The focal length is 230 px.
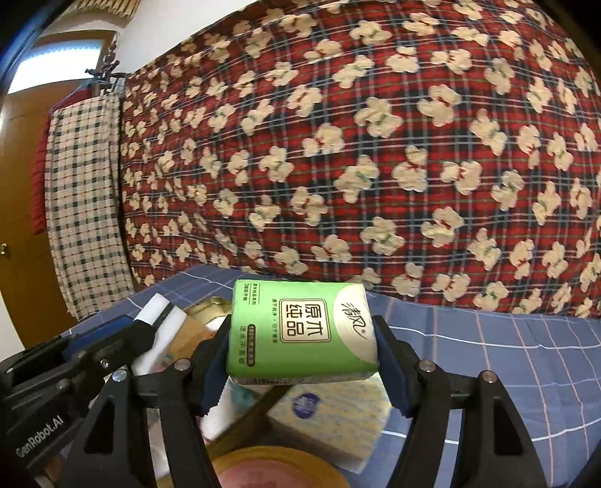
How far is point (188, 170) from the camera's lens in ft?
1.729

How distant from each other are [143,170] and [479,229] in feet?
3.348

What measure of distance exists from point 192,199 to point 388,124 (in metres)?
0.504

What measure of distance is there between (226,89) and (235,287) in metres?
0.546

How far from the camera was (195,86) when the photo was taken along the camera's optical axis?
1.502ft

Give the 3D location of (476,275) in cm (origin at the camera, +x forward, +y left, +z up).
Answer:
(34.4, -32.6, -3.2)

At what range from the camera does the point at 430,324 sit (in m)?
0.336

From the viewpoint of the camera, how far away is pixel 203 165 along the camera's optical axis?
500 millimetres

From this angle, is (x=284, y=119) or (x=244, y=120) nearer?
(x=284, y=119)

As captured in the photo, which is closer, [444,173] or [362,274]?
[444,173]

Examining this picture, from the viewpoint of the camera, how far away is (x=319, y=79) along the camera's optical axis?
0.333 metres

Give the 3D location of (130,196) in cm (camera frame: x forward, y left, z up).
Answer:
(73.1, 71.4, 25.5)

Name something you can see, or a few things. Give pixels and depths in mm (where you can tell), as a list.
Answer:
- yellow tissue pack (331,420): 151 mm
- red flowered quilt (357,150): 348 mm
- green tissue pack (301,330): 95 mm
- blue checked cloth (507,360)

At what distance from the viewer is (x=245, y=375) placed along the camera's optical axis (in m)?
0.083

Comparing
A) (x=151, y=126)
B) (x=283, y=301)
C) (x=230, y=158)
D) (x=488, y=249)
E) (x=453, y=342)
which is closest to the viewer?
(x=283, y=301)

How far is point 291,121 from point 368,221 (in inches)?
9.14

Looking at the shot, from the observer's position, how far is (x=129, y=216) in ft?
2.477

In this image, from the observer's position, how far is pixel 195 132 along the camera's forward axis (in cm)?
47.7
